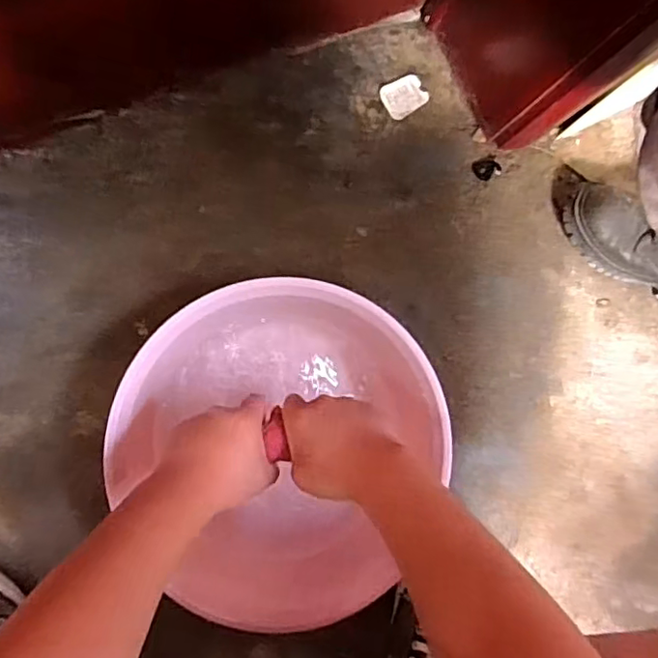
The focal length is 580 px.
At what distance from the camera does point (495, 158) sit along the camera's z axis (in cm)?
79.9

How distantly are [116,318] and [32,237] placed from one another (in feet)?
0.477

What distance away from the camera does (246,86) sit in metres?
0.757

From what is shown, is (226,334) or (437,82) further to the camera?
(437,82)

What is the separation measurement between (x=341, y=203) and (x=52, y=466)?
0.485 metres

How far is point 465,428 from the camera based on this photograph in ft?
2.564

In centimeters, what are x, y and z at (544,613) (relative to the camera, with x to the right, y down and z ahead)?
(13.1, 17.2, 37.2)

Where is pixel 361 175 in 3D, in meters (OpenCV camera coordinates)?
(0.043, -0.208, 0.774)

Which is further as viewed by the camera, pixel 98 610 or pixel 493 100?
pixel 493 100

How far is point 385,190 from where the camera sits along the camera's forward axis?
0.778 m

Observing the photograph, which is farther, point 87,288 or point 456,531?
point 87,288

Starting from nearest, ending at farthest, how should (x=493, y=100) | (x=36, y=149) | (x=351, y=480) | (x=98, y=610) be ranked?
(x=98, y=610), (x=351, y=480), (x=36, y=149), (x=493, y=100)

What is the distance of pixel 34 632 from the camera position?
0.329 metres

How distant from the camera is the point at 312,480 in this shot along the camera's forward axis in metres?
0.538

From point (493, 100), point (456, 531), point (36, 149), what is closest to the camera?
point (456, 531)

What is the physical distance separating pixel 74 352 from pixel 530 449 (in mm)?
603

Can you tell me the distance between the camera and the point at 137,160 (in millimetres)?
727

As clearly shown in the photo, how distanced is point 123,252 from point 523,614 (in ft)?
1.932

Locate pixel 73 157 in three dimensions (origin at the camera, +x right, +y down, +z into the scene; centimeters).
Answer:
(-32.3, -21.9, 71.3)

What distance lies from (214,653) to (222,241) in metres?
0.519

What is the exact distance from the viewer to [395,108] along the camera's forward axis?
0.781 m

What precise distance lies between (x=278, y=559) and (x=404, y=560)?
0.313 metres

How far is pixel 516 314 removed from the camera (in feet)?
2.615
